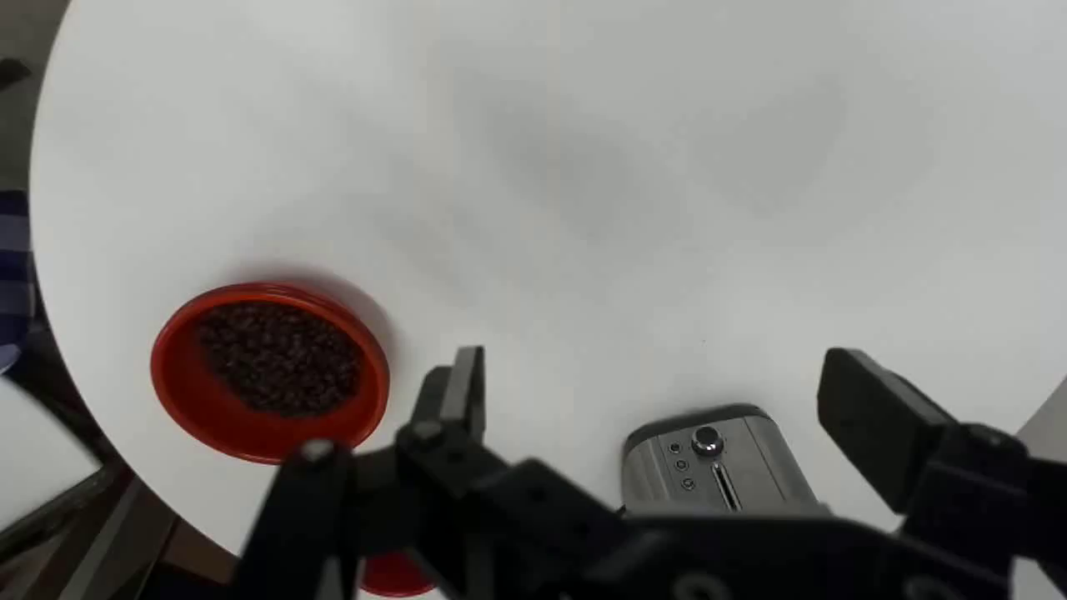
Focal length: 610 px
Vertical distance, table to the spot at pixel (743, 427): 1.4 inches
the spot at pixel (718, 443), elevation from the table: 2.1 inches
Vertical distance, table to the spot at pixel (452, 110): 0.0 inches
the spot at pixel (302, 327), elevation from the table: 1.6 inches
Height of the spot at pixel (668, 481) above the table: 2.7 inches
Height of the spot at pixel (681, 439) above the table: 1.2 inches
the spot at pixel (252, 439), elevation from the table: 2.2 inches
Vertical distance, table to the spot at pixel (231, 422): 1.9 inches
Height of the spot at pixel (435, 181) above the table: 0.0 inches
